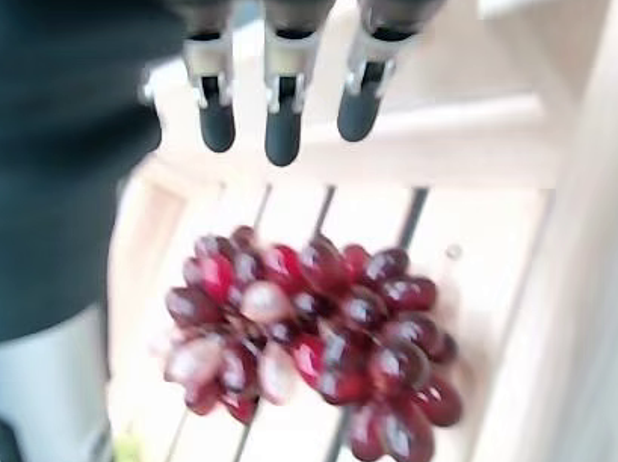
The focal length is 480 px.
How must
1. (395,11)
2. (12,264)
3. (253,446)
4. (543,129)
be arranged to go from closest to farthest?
(12,264), (395,11), (543,129), (253,446)

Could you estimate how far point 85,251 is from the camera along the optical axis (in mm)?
65

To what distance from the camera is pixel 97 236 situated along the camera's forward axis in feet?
0.215

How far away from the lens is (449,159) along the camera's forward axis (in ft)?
0.862

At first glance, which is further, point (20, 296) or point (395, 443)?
point (395, 443)

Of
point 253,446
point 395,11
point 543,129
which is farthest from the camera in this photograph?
point 253,446

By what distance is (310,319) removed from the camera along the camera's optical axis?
27.5cm

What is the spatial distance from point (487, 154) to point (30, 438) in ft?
0.749

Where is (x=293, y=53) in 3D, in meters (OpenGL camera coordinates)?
(-0.005, 0.049, -0.139)

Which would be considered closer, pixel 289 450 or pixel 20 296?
pixel 20 296

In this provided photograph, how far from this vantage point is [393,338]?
24.0cm

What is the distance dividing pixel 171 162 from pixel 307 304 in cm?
19.8

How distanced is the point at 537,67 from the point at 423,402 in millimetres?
144

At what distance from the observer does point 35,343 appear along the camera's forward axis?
0.221ft

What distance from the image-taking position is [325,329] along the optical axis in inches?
10.21

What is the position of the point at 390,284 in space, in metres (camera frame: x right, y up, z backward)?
(0.043, -0.029, -0.269)

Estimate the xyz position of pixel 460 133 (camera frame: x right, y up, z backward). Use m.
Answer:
(0.067, 0.044, -0.238)

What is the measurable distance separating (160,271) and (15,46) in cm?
38.9

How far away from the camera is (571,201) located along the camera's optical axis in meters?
0.106

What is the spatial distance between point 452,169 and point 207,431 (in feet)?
0.730

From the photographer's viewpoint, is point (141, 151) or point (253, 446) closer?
point (141, 151)

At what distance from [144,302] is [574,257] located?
0.363 meters

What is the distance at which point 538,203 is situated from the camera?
0.261 meters
